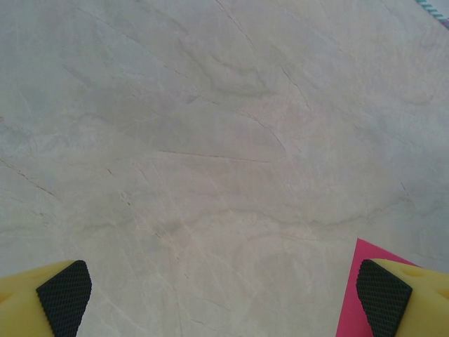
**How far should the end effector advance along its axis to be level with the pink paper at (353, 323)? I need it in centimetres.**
10

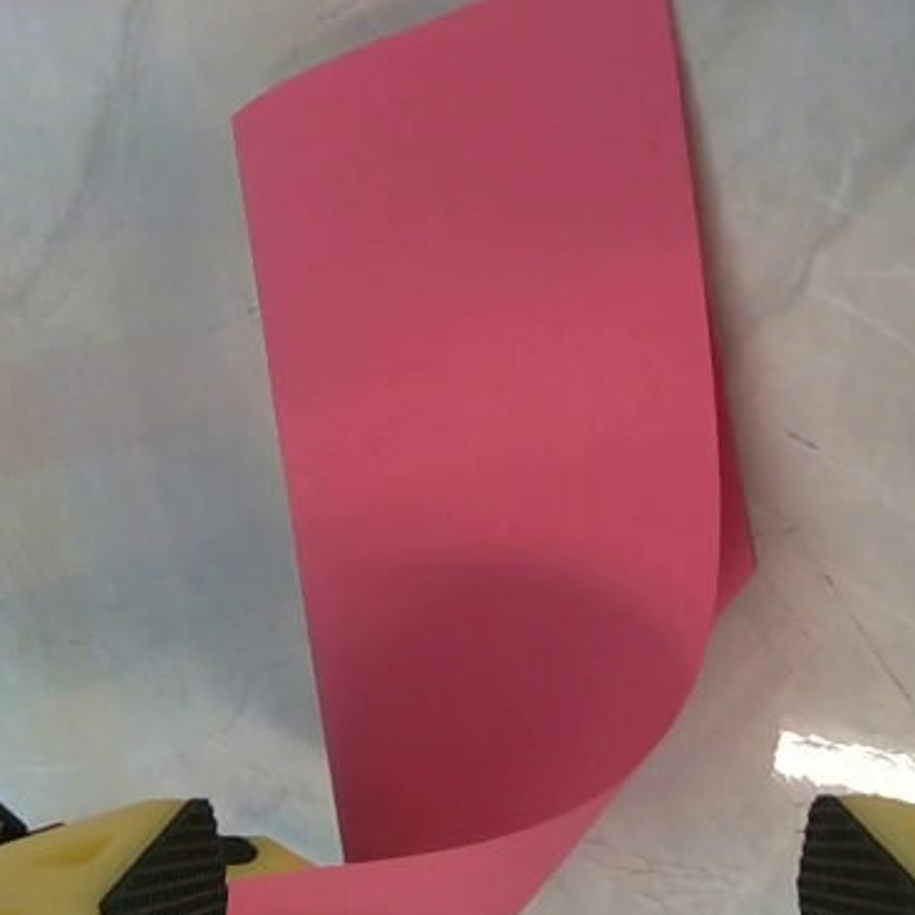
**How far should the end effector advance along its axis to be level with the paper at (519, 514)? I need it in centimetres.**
9

